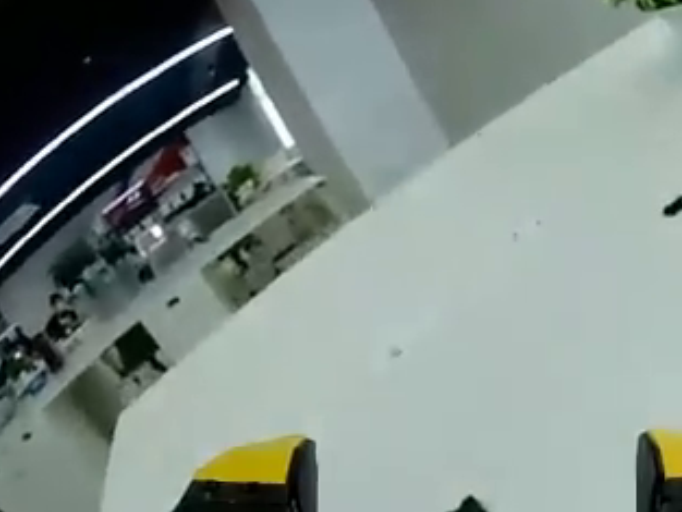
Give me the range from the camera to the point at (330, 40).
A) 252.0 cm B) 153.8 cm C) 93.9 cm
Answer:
A)
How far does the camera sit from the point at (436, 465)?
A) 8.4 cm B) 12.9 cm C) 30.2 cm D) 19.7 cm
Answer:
C)
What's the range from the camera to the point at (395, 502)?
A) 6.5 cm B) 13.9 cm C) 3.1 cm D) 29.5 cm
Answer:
D)
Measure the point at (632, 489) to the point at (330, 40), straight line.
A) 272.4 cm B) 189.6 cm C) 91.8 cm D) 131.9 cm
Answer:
A)
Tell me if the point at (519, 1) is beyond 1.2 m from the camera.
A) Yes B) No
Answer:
A)
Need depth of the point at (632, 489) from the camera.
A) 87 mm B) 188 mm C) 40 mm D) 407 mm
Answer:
B)
